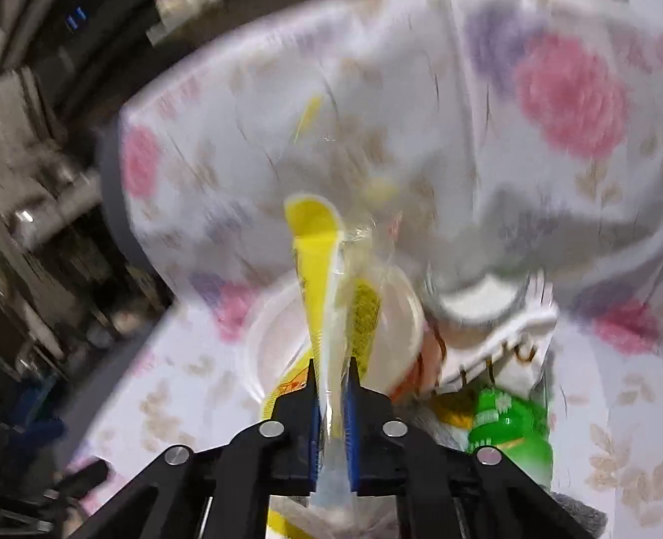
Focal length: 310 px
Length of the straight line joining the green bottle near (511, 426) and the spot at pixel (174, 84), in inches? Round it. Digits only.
18
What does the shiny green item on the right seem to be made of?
Plastic
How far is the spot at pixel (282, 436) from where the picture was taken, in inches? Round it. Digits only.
3
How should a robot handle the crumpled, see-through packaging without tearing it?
Pinch it gently and lift it slowly, since it looks thin and flimsy.
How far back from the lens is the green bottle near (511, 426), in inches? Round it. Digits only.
6
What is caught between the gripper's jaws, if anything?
A yellow and clear plastic wrapper
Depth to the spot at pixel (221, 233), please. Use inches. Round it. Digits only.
13
